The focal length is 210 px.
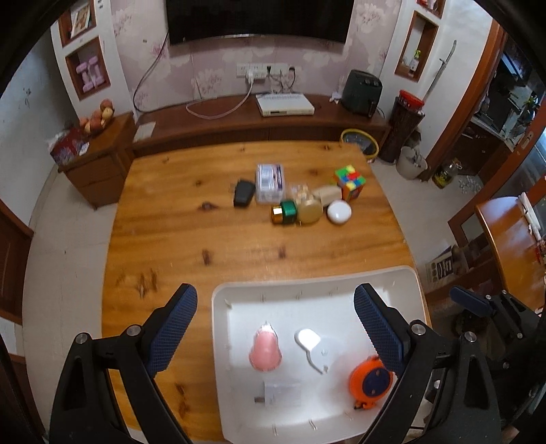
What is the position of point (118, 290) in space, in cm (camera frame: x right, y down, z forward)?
(-29.1, 11.5, 30.2)

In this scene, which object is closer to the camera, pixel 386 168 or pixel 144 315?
pixel 144 315

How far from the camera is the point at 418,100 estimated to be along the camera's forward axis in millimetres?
969

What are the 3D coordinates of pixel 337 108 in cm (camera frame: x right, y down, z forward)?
(42.5, -80.1, 119.2)

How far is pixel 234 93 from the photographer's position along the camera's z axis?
3.880ft

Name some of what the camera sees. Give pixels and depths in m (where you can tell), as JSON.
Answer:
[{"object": "green-capped bottle", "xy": [285, 212], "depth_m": 0.368}, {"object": "gold disc", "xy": [310, 211], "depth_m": 0.379}, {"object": "colour cube", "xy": [349, 180], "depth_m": 0.399}, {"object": "white puck", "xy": [339, 212], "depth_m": 0.397}, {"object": "beige block", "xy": [329, 194], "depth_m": 0.405}, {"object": "clear box", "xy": [269, 183]}]

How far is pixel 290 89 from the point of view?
122.7 cm

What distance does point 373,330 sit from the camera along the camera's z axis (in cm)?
8.3

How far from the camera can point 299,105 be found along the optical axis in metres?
1.08

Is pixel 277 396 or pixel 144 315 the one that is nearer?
pixel 277 396

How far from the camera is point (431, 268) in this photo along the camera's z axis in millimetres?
1012

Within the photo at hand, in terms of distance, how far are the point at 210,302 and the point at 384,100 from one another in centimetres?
174.4

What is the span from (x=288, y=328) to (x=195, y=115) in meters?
1.22

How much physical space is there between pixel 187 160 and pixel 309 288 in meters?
0.41

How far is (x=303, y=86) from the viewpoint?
121.3 cm

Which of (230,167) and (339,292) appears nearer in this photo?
(339,292)

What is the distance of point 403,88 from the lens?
1125 millimetres

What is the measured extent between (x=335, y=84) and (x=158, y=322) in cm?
165.7
